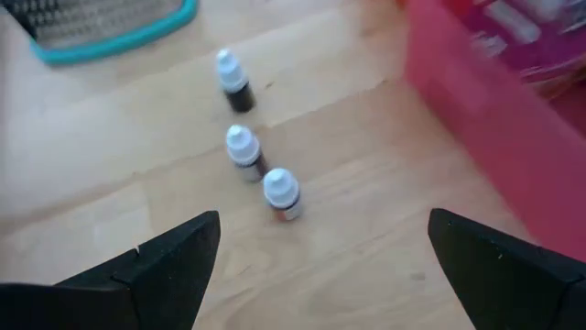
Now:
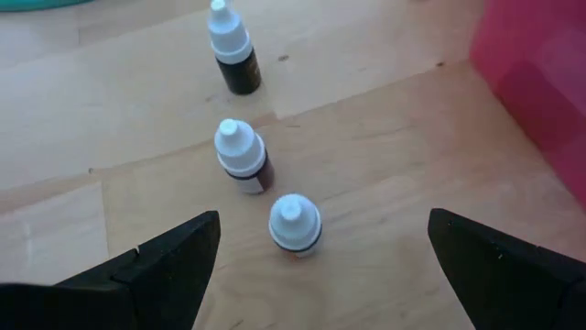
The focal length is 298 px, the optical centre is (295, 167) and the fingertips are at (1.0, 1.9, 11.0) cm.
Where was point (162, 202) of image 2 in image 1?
[187, 192]
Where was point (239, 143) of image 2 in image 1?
[242, 139]
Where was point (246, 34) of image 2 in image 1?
[243, 71]
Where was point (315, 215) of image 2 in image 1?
[293, 182]
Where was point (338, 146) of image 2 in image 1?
[312, 142]
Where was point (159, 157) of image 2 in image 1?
[183, 160]
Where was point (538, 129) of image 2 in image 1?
[451, 122]
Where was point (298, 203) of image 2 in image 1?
[281, 173]
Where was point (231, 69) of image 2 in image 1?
[232, 96]
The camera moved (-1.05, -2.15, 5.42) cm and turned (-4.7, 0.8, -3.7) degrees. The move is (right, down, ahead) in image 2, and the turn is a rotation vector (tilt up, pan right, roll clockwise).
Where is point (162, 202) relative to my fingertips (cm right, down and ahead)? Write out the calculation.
Same point in image 1: (187, 192)
Lens distortion: small
With the camera's turn undone = (187, 192) rotated by (4.7, -0.8, 3.7) degrees = (182, 160)
Parallax in y = 160 − 202 = -42 px
Pixels from centre = 160 − 167 = -7 px
Depth = (focal length × move down − pixels from centre × move ahead) / parallax = (298 × (-2.15) − (-7) × 5.42) / (-42) = (-640.7 − (-37.94)) / (-42) = -602.76 / (-42) = 14.4 cm
Right of the camera = (x − centre x) × depth / focal length = (162 − 295) × 14.4 / 298 = -6.4 cm
Down from the camera = (y − centre y) × depth / focal length = (202 − 167) × 14.4 / 298 = 1.7 cm
Offset = (right, down, depth) − fingertips = (-6.4, 1.7, 14.4) − (1.0, 1.9, 11.0) = (-7.4, -0.2, 3.4) cm
Between the fingers? no
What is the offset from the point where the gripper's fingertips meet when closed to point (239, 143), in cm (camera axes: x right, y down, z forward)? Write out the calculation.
Same point in image 1: (242, 139)
Lens distortion: small
With the camera's turn undone = (242, 139) rotated by (4.7, -0.8, 3.7) degrees = (240, 110)
Parallax in y = 110 − 143 = -33 px
Pixels from centre = 110 − 167 = -57 px
Depth = (focal length × move down − pixels from centre × move ahead) / parallax = (298 × (-2.15) − (-57) × 5.42) / (-33) = (-640.7 − (-308.94)) / (-33) = -331.76 / (-33) = 10.1 cm
Right of the camera = (x − centre x) × depth / focal length = (239 − 295) × 10.1 / 298 = -1.9 cm
Down from the camera = (y − centre y) × depth / focal length = (143 − 167) × 10.1 / 298 = -0.8 cm
Offset = (right, down, depth) − fingertips = (-1.9, -0.8, 10.1) − (1.0, 1.9, 11.0) = (-2.9, -2.7, -0.9) cm
Between the fingers? no
